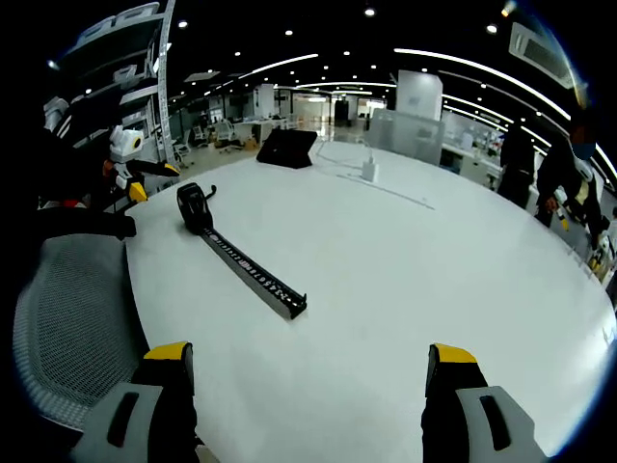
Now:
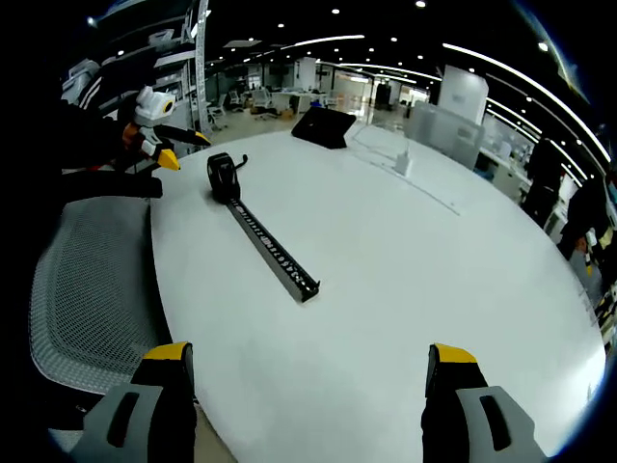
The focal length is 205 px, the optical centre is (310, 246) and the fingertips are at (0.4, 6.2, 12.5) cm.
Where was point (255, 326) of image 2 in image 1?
[247, 350]
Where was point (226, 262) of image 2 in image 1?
[206, 291]
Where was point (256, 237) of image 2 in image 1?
[234, 262]
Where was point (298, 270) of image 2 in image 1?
[282, 288]
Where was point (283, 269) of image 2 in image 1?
[266, 289]
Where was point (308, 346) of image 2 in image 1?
[305, 362]
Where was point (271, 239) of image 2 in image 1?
[249, 262]
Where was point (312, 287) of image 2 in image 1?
[299, 302]
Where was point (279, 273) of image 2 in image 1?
[262, 294]
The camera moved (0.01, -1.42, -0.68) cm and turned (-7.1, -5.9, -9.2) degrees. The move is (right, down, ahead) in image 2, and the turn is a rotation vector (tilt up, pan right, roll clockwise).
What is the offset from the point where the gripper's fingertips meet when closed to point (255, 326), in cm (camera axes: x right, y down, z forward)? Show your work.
Same point in image 1: (247, 350)
Lens distortion: too large to triangulate
Depth by eye ~ 20.0 cm
Right of the camera ~ -5.8 cm
Down from the camera ~ 8.5 cm
Offset = (right, down, depth) - fingertips = (-5.8, 8.5, 20.0) - (0.4, 6.2, 12.5) = (-6.2, 2.3, 7.5) cm
Would closing now pinch that exact spot? no
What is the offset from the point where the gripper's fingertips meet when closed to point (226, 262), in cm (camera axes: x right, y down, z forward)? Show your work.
Same point in image 1: (206, 291)
Lens distortion: too large to triangulate
Depth by eye ~ 25.6 cm
Right of the camera ~ -11.3 cm
Down from the camera ~ 2.2 cm
Offset = (right, down, depth) - fingertips = (-11.3, 2.2, 25.6) - (0.4, 6.2, 12.5) = (-11.7, -4.0, 13.1) cm
Would closing now pinch that exact spot? no
